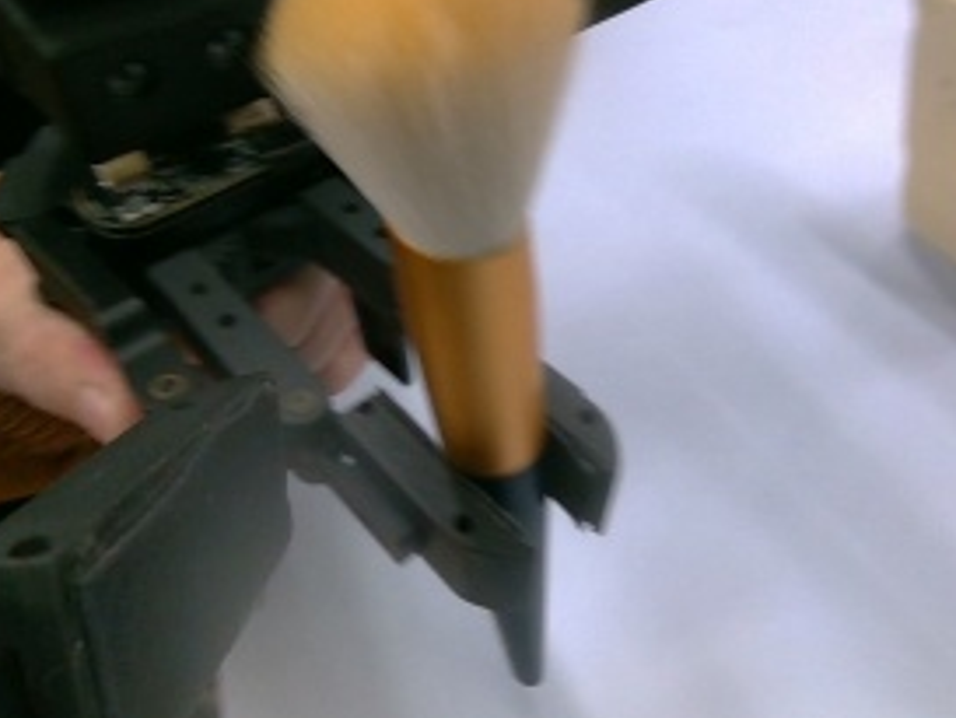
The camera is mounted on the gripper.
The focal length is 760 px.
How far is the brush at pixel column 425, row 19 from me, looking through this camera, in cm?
6.5 centimetres
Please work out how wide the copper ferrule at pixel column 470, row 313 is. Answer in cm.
1.7 centimetres
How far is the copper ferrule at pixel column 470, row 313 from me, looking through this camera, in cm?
9.9 centimetres
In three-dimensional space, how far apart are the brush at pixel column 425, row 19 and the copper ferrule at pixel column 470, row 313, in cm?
4.1 centimetres
